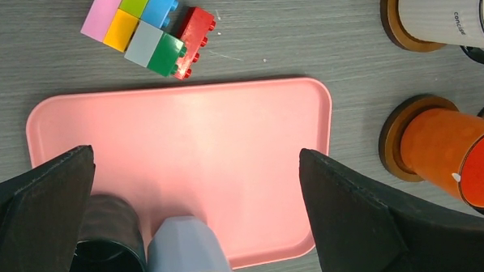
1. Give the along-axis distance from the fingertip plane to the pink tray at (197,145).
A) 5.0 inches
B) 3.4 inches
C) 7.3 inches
A
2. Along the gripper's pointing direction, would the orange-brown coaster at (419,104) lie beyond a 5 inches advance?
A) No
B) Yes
B
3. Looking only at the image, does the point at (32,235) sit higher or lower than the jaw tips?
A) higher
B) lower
B
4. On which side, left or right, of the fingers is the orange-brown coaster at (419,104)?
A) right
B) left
A
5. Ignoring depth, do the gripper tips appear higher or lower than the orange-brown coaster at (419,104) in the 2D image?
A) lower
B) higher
A
